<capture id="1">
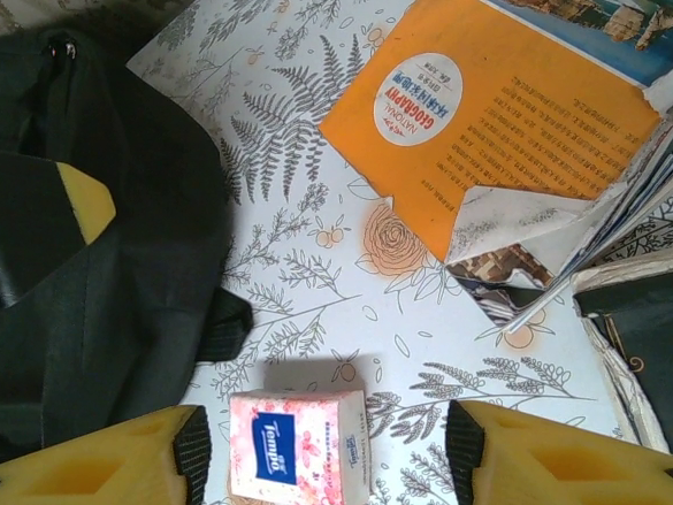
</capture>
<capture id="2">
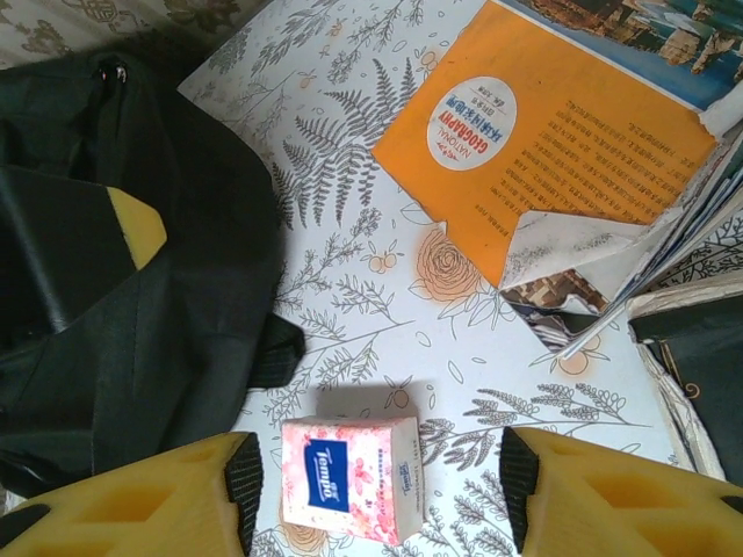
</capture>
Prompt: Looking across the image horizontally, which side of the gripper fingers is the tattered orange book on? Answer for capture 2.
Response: right

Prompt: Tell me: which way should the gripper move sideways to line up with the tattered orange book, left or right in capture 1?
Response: right

